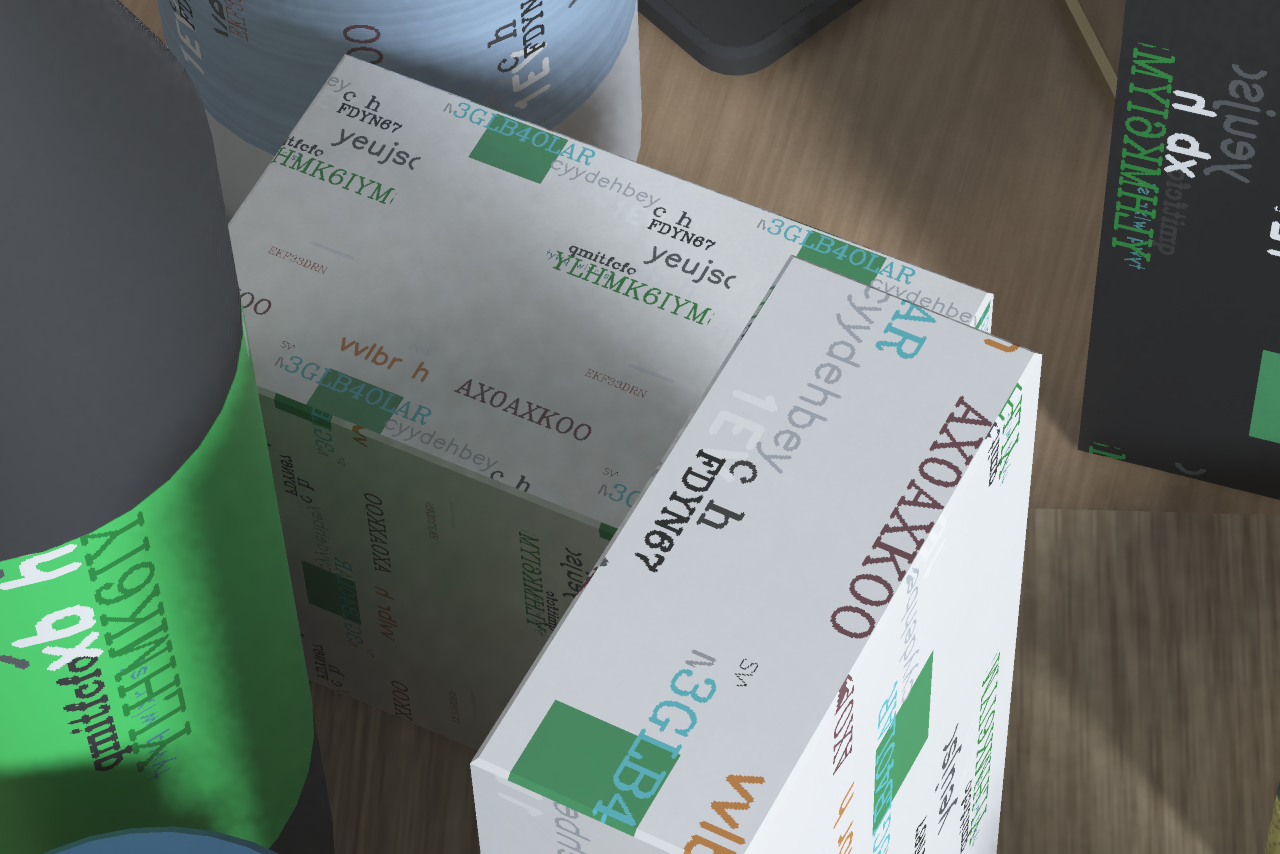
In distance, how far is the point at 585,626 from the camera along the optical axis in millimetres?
513

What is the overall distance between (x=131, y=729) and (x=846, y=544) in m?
0.134

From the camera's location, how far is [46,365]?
531 mm

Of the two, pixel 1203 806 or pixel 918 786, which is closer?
pixel 918 786

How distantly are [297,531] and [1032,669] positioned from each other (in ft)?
0.439

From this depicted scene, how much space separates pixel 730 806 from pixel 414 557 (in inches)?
7.07

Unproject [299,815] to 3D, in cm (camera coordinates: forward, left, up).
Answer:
(66.7, 5.5, -6.3)

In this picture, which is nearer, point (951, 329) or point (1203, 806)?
point (951, 329)

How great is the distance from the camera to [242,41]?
2.353 feet

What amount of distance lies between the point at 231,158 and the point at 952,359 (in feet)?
0.815

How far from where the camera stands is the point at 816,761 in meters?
0.507

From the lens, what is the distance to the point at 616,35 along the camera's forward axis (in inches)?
29.38

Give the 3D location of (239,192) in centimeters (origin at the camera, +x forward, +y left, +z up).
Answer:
(75.9, 7.4, 4.3)

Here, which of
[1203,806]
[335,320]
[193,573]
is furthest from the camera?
[1203,806]

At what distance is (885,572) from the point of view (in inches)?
20.35

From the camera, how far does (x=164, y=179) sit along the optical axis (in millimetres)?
539

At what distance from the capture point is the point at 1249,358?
709 mm

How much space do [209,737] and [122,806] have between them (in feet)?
0.054

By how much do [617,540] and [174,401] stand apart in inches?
2.84

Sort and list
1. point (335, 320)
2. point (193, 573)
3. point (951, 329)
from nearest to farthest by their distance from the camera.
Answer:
point (951, 329) < point (193, 573) < point (335, 320)

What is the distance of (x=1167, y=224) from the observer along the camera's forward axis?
2.252 feet

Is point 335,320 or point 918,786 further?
point 335,320

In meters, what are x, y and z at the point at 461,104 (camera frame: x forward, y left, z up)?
(0.683, 0.030, 0.054)
